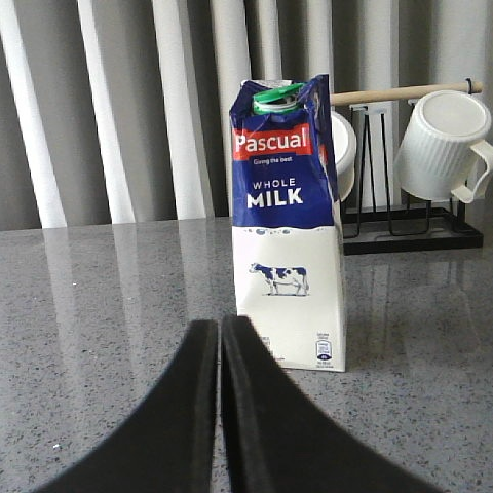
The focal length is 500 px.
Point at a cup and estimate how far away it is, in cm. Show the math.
Pixel: (442, 148)
Opposite edges: (434, 199), (471, 97)
Size in pixels = √((471 - 434)² + (199 - 97)²) = 109 px
Physical size ≈ 11.7 cm
Distance from the camera = focal length · physical size / size in pixels = 500 · 11.7 / 109 = 53.7 cm
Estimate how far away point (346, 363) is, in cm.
36.8
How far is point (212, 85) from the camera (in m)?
0.780
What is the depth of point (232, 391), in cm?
8.8
